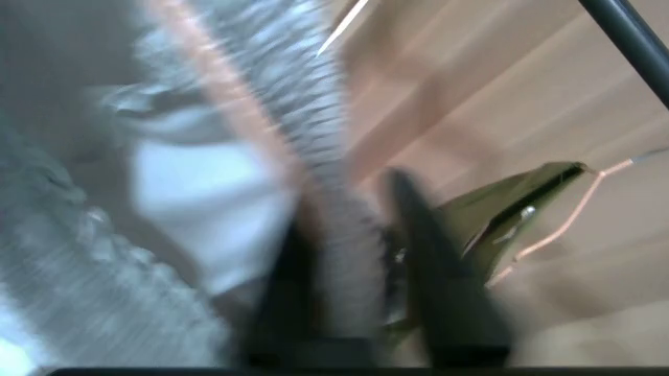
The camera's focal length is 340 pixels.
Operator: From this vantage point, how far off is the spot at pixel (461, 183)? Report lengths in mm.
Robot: ~679 mm
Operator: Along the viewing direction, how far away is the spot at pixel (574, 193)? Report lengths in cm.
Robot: ~55.9 cm
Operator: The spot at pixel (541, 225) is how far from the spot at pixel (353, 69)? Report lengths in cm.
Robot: ~45.9 cm
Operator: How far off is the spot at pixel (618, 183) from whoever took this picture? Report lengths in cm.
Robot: ~50.8 cm
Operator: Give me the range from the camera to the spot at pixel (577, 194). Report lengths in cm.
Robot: ~55.2 cm
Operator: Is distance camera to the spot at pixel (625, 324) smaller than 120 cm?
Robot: yes
